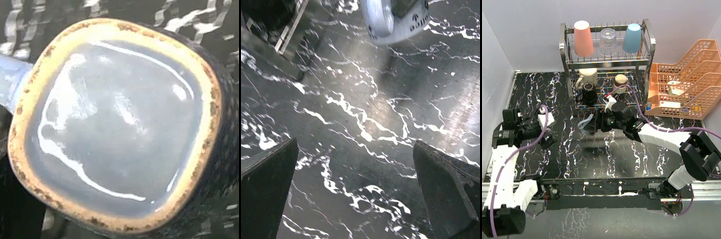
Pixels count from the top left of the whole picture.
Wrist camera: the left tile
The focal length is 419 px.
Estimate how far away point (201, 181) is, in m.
0.091
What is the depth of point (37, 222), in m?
0.126
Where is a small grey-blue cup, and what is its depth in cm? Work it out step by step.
Position in the image: (119, 128)
Edge pixels: (71, 27), (178, 232)
Apparent size = √((178 - 71)² + (232 - 27)²) = 231 px
Physical size ≈ 5.5 cm
Depth = focal length · physical size / apparent size = 419 · 5.5 / 231 = 10.0 cm
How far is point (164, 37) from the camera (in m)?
0.097
